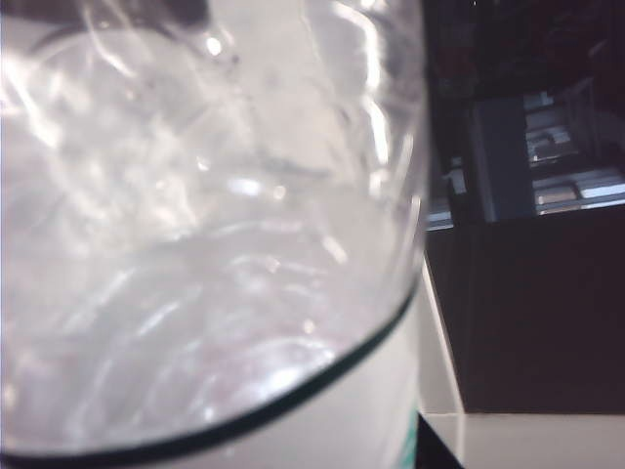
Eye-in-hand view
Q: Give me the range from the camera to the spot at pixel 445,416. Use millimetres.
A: 600 mm
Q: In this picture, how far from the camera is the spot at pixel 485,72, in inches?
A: 17.1 in
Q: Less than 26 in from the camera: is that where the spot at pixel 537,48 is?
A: yes
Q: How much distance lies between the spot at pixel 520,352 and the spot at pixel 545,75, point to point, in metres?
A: 0.322 m
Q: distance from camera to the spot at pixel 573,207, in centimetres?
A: 45.9 cm
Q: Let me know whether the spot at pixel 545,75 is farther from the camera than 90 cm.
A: no
